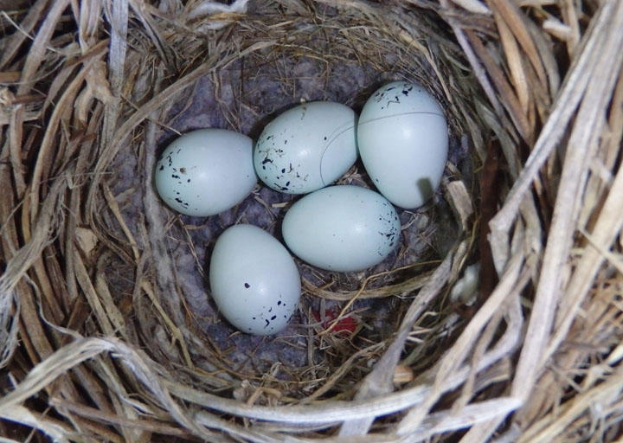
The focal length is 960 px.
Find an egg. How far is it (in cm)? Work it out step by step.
Position in the image: (403, 143)
Endpoints: (396, 81), (411, 208)
Apparent span = sqrt((411 - 396)^2 + (208 - 81)^2) = 128 px
Actual span ≈ 2.0 cm
Distance from the camera = focal length * actual span / apparent span = 960 * 2.0 / 128 = 15.0 cm
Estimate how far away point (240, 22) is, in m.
0.155
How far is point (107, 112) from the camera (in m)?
0.148
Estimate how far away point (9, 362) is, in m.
0.135
